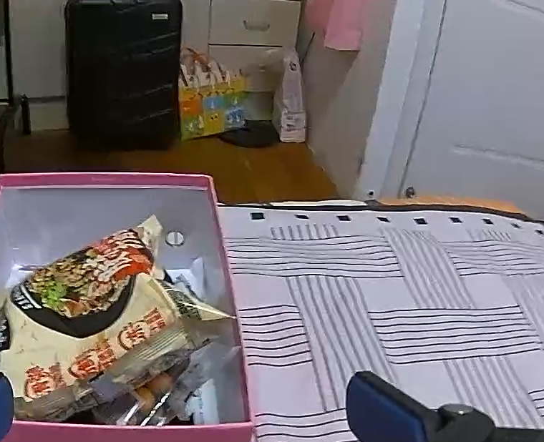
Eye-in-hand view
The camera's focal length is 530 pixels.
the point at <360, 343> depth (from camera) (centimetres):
48
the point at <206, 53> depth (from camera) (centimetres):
188
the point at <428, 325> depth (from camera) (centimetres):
52
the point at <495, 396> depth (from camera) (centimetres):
45
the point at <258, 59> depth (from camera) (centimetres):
193
